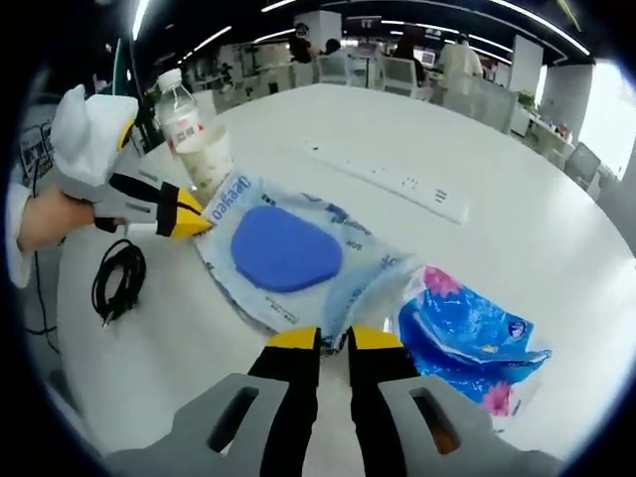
Operator: So how far away from us is the wipes pack at 283,248 in this picture, in millimeters? Use a full sentence.
Robot: The distance between the camera and the wipes pack at 283,248 comes out to 171mm.
Operator: Which is the more distant of the blue flowered tissue pack at 467,338 and the surface at 258,182? Use a full sentence.
Robot: Of the blue flowered tissue pack at 467,338 and the surface at 258,182, the more distant from the viewpoint is the surface at 258,182.
Operator: Could you work out the distance between the wipes pack at 283,248 and the blue flowered tissue pack at 467,338, in millimeters? Use a full sentence.
Robot: The wipes pack at 283,248 and the blue flowered tissue pack at 467,338 sit about 157mm from each other.
Operator: So how much further back is the surface at 275,78 than the surface at 308,168, then, in millimeters? Use a full sentence.
Robot: Relative to the camera, the surface at 275,78 is deeper than the surface at 308,168 by 3142mm.
Operator: How far back from the lens is the surface at 498,246, in millimeters? Use a full sentence.
Robot: The distance between the lens and the surface at 498,246 is 179mm.
Operator: The surface at 238,211 is how far from the camera, in millimeters? Use a full sentence.
Robot: The estimated depth of the surface at 238,211 from the camera is 210mm.
Operator: I'd like the distance from the camera to the surface at 281,277. [millimeters] Use a full sentence.
Robot: From where the picture was taken, the surface at 281,277 is about 153mm away.
